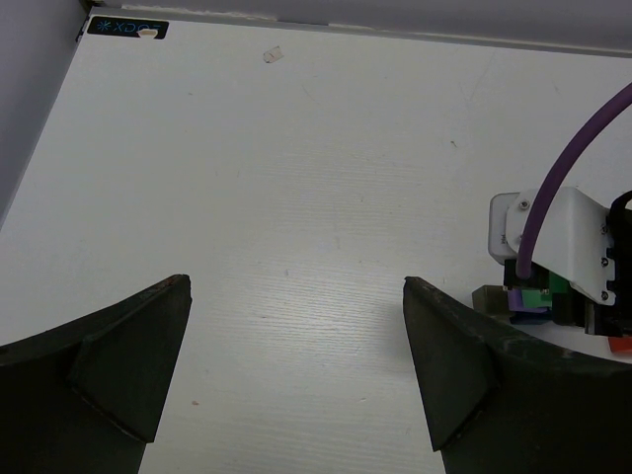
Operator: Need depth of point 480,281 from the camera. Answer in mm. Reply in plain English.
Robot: The camera sees point 480,281 at a depth of 411 mm.
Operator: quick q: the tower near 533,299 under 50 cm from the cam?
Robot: Yep
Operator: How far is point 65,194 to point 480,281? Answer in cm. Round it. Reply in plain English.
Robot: The estimated distance from point 480,281 to point 65,194 is 48 cm.
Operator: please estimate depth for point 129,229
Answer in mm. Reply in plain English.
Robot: The distance between the lens and point 129,229 is 430 mm.
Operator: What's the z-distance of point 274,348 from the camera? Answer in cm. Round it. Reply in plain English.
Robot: The estimated depth of point 274,348 from the camera is 38 cm.
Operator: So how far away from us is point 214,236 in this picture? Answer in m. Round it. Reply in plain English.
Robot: In this image, the depth of point 214,236 is roughly 0.43 m.
